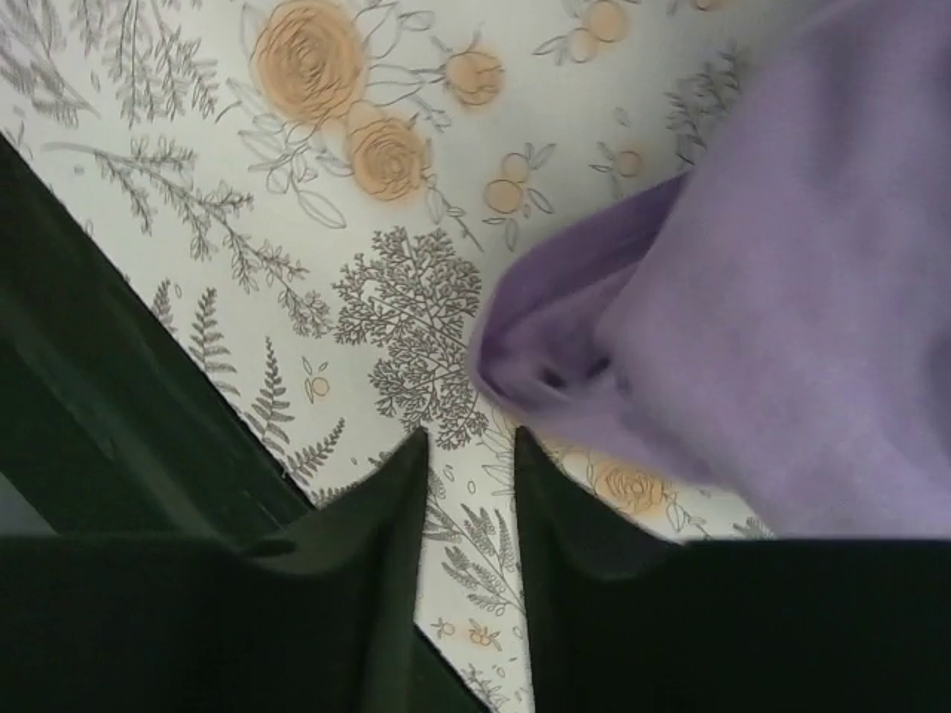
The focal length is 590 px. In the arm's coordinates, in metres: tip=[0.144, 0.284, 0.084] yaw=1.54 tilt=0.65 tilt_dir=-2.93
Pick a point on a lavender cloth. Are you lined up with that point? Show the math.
Lavender cloth: pixel (737, 330)
Going straight down, the gripper lands at: (502, 378)
Offset right in the picture: about 0.070 m
Offset up in the picture: about 0.023 m
Picture right, in the arm's axes = (cos(yaw), sin(yaw)) = (cos(1.54), sin(1.54)) = (0.031, 1.000)
Picture up, in the arm's axes = (-sin(yaw), cos(yaw)) = (-1.000, 0.031)
Move = offset right * picture right + offset up * picture up = 0.070 * (0.031, 1.000) + 0.023 * (-1.000, 0.031) = (-0.021, 0.071) m
New position = tip + move = (0.144, 0.284) + (-0.021, 0.071) = (0.123, 0.355) m
Length of the move = sqrt((-0.021)^2 + 0.071^2) = 0.074 m
Lined up (within 0.02 m)? 0.074 >= 0.02, so no
